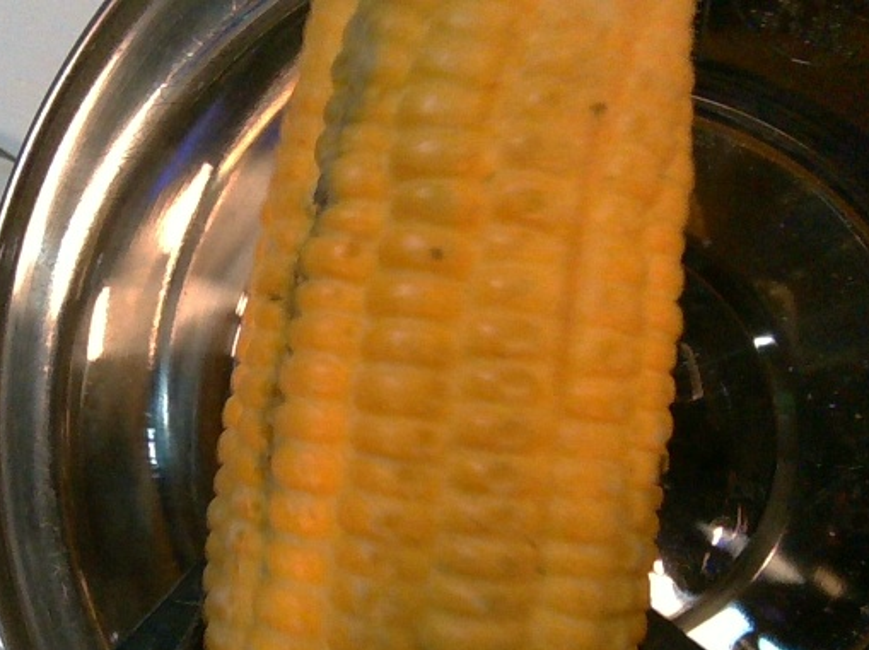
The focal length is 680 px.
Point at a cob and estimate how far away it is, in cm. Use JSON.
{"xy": [456, 429], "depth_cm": 6.2}
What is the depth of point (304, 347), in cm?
6.5
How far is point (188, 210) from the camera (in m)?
0.168
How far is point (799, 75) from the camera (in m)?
0.120
